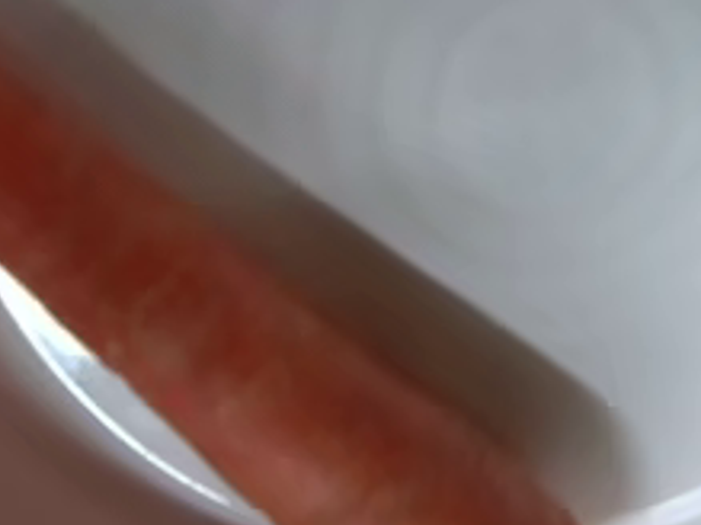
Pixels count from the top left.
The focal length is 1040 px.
Depth of the surface at x=548, y=139 from the viewer? (in m) 0.139 m
Depth reading at the surface at x=372, y=200? (in m) 0.142 m
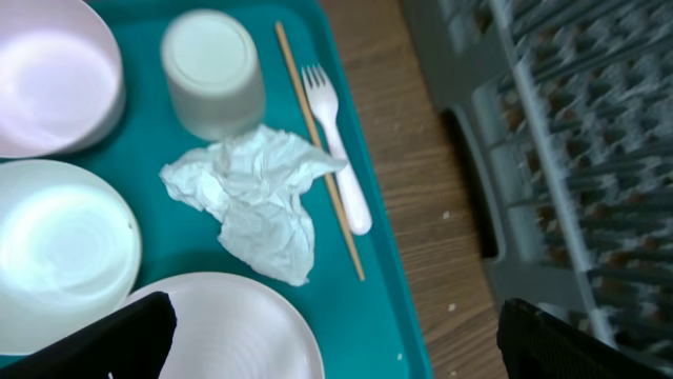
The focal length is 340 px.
Depth of the surface at x=174, y=273 from the viewer? (in m) 0.271 m
Depth reading at the surface at x=568, y=313? (in m) 0.271 m
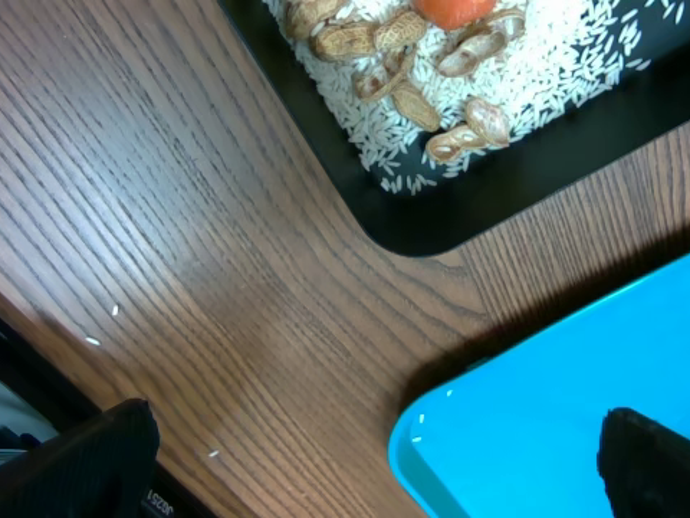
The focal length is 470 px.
Depth of the surface at x=5, y=301 from the viewer? (in m) 0.223 m
Depth reading at the surface at x=247, y=252? (in m) 0.213 m
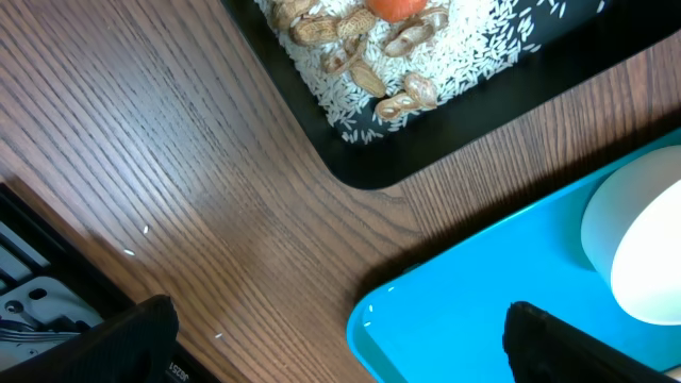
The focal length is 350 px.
Depth of the surface at x=45, y=193 from the viewer? (in m) 0.197 m
Depth reading at the surface at x=636, y=261? (in m) 0.203 m
